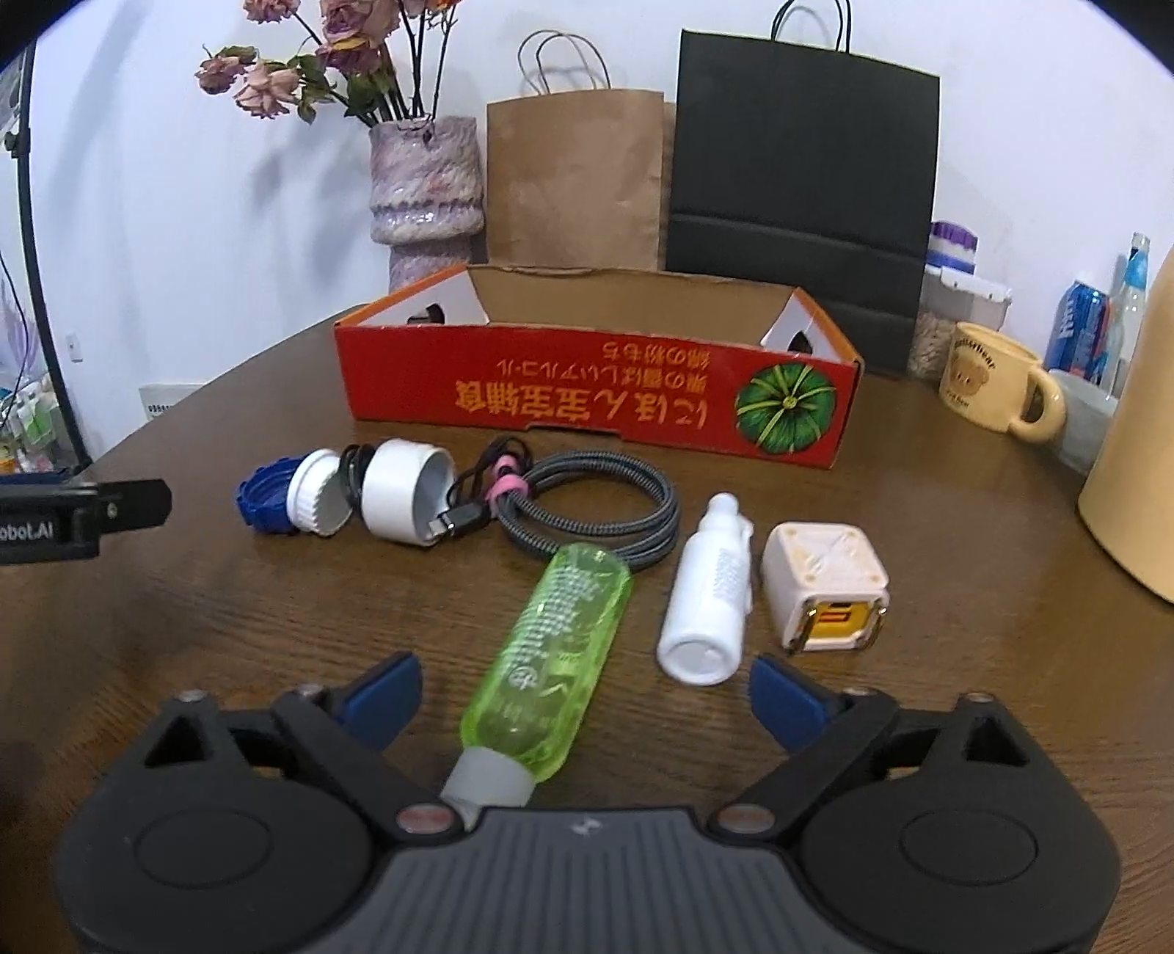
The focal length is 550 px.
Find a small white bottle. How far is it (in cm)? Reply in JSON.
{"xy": [709, 602], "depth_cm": 18.5}
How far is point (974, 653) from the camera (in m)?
0.196
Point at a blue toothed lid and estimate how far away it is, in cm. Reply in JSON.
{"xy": [261, 503], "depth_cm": 24.1}
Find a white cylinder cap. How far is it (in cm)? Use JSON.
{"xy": [408, 489], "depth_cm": 22.2}
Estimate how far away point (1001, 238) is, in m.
0.443
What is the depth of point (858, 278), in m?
0.441
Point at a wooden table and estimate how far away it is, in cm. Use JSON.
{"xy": [954, 588], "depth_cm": 23.1}
